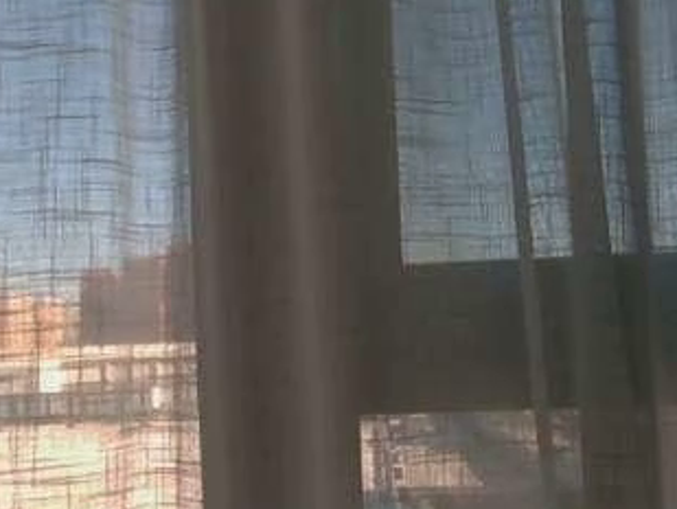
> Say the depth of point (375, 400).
Approximately 11.5 ft.
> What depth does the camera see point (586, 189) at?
Approximately 12.1 ft.
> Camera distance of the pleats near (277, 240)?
Approximately 11.6 ft.
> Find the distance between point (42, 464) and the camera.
Approximately 11.5 ft.
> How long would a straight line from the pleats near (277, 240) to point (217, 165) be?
Approximately 1.2 ft.
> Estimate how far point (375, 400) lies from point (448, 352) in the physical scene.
Approximately 1.1 ft.
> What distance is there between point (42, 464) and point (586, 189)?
Approximately 7.9 ft.
